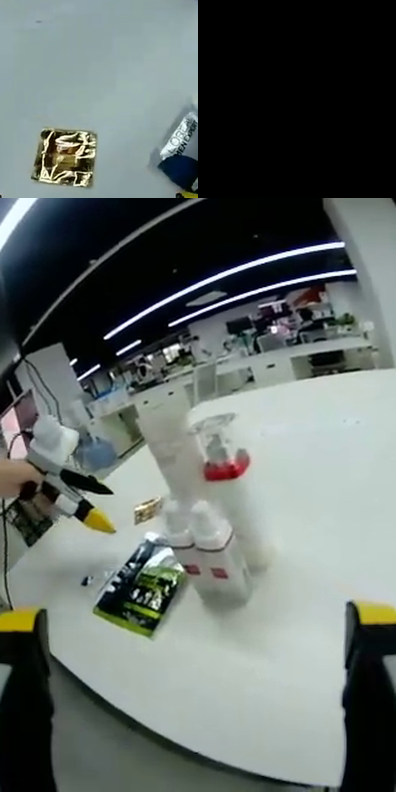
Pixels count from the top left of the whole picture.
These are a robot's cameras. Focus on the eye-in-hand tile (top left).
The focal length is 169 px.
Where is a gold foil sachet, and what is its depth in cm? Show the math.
Location: (66, 157)
Endpoints: (37, 154), (94, 160)
Span in pixels = sqrt((94 - 37)^2 + (160 - 154)^2) = 57 px
Physical span: about 6.3 cm
Distance = focal length * physical span / span in pixels = 169 * 6.3 / 57 = 18.7 cm
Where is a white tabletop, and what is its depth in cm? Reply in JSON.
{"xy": [52, 48], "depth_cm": 27.3}
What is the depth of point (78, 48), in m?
0.267
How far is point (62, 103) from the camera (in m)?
0.212
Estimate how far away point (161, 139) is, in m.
0.180
